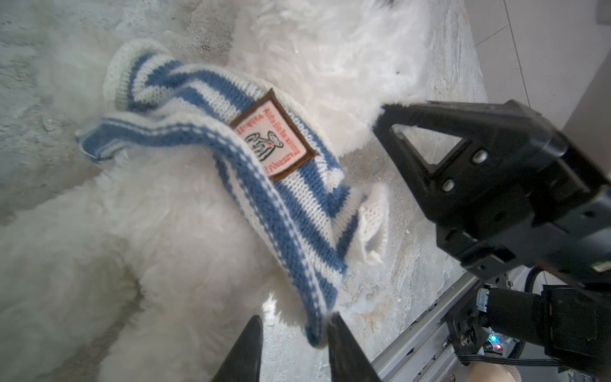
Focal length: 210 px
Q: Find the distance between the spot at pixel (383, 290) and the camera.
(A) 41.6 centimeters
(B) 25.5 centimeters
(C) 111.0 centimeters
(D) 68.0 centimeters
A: B
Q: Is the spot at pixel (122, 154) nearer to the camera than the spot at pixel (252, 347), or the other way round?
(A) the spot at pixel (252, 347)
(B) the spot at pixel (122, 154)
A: A
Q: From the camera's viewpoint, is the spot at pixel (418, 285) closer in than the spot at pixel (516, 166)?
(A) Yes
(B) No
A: B
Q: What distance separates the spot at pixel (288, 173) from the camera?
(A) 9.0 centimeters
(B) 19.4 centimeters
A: A
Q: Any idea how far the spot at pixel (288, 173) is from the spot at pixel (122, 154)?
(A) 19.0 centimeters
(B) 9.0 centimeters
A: B
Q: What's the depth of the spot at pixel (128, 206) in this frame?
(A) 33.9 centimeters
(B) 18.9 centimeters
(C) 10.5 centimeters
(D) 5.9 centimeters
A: C
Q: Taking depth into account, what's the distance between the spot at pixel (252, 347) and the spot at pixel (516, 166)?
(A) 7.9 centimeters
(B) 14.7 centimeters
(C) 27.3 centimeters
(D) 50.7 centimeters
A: B
